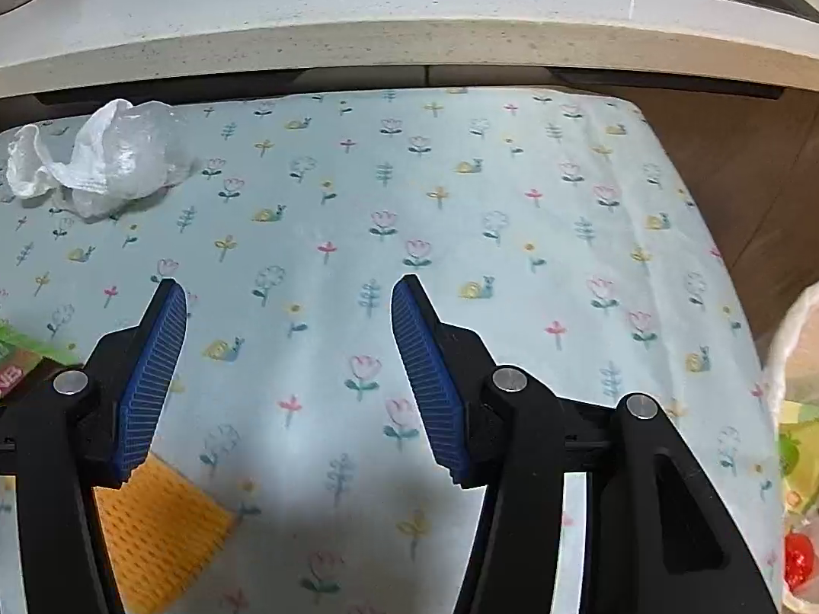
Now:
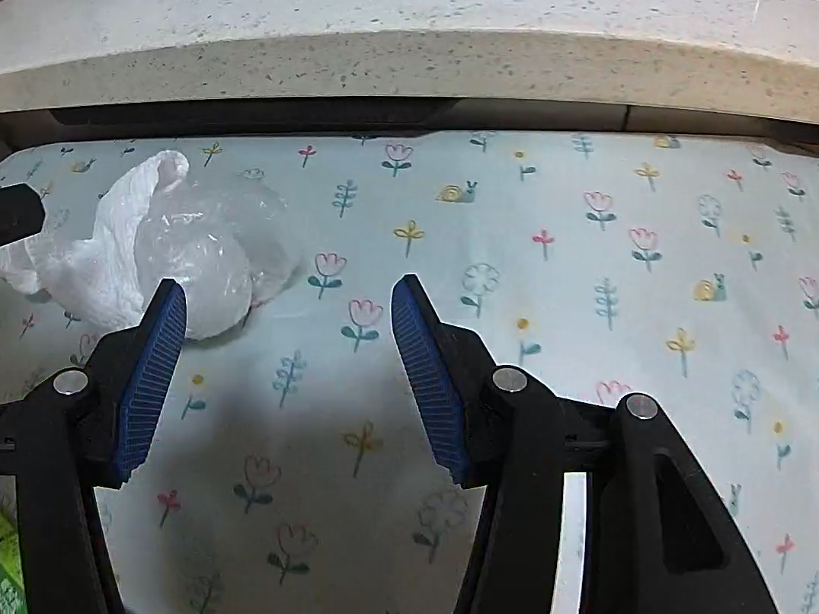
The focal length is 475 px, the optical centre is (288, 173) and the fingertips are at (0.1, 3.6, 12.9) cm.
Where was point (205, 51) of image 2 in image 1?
[147, 46]
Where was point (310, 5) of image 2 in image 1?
[231, 15]
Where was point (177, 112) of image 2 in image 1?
[129, 91]
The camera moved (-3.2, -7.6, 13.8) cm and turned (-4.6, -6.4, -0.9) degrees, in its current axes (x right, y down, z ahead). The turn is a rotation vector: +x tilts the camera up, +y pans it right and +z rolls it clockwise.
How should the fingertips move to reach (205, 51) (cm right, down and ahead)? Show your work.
In image 1: (147, 46)
Lens distortion: too large to triangulate
Depth by eye ≈ 25.3 cm
Right of the camera ≈ -4.6 cm
Down from the camera ≈ -6.7 cm
Offset = (right, down, depth) − fingertips = (-4.6, -6.7, 25.3) − (0.1, 3.6, 12.9) = (-4.7, -10.3, 12.4) cm
Between the fingers? no
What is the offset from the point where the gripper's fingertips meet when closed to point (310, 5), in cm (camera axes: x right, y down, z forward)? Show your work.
In image 1: (231, 15)
Lens distortion: too large to triangulate
Depth by eye ≈ 24.9 cm
Right of the camera ≈ 1.2 cm
Down from the camera ≈ -9.2 cm
Offset = (right, down, depth) − fingertips = (1.2, -9.2, 24.9) − (0.1, 3.6, 12.9) = (1.1, -12.8, 12.0) cm
Between the fingers? no
